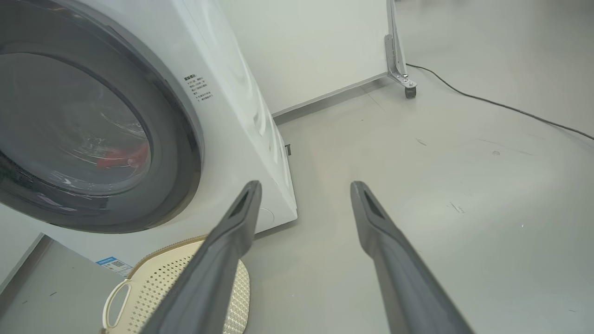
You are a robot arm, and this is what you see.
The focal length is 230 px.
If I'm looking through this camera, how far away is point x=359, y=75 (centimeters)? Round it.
It's 103 cm away.

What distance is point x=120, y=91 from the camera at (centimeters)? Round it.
I'd estimate 36 cm.

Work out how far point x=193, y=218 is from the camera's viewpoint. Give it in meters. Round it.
Looks like 0.58 m.

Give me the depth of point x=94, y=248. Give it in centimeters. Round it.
It's 59 cm away.

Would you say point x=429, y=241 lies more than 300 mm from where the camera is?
yep

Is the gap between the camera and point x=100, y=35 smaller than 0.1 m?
nope

